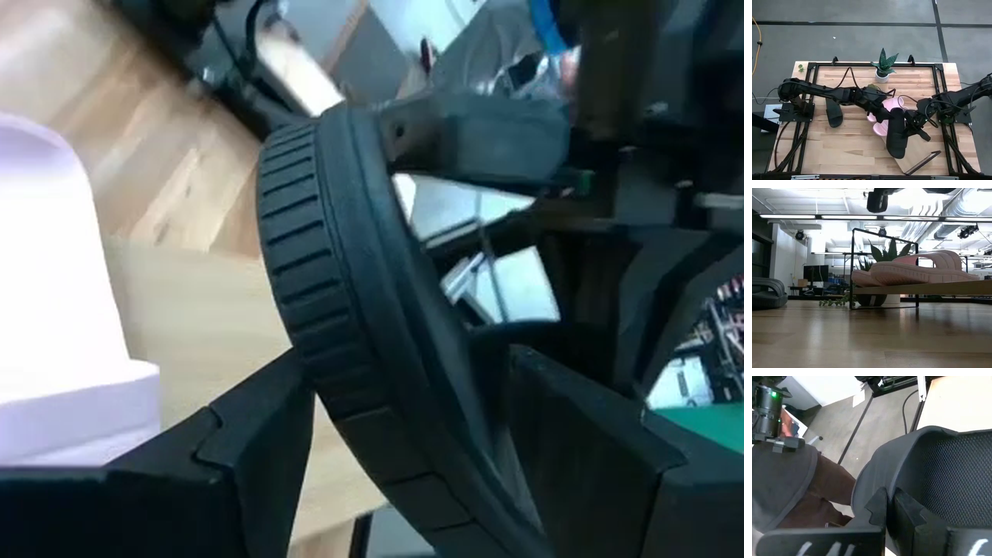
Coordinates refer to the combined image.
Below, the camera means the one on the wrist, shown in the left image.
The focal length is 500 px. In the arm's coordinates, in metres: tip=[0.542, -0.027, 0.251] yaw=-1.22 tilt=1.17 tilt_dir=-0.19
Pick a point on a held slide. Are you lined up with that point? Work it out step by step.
Held slide: pixel (338, 294)
Going straight down, the gripper lands at: (2, 497)
Error right in the image: about -0.029 m (as if seen from straight overhead; perspective puts the point's pixel right of the landing spot)
Error up in the image: about 0.005 m
Image right, in the arm's axes = (cos(yaw), sin(yaw)) = (cos(-1.22), sin(-1.22)) = (0.344, -0.939)
Image up, in the arm's axes = (-sin(yaw), cos(yaw)) = (0.939, 0.344)
Move = error right * image right + error up * image up = -0.029 * (0.344, -0.939) + 0.005 * (0.939, 0.344) = (-0.005, 0.029) m
New position = tip + move = (0.542, -0.027) + (-0.005, 0.029) = (0.537, 0.002) m
Length of the move = sqrt((-0.005)^2 + 0.029^2) = 0.029 m
Lined up (within 0.02 m)? 0.029 >= 0.02, so no
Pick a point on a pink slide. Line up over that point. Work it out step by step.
Pink slide: pixel (0, 294)
Going straight down, the gripper lands at: (2, 497)
Error right in the image: about -0.048 m
Error up in the image: about 0.070 m
Image right, in the arm's axes = (cos(yaw), sin(yaw)) = (cos(-1.22), sin(-1.22)) = (0.344, -0.939)
Image up, in the arm's axes = (-sin(yaw), cos(yaw)) = (0.939, 0.344)
Move = error right * image right + error up * image up = -0.048 * (0.344, -0.939) + 0.070 * (0.939, 0.344) = (0.049, 0.069) m
New position = tip + move = (0.542, -0.027) + (0.049, 0.069) = (0.591, 0.042) m
Length of the move = sqrt(0.049^2 + 0.069^2) = 0.085 m
Already lined up (within 0.02 m)? 0.085 >= 0.02, so no
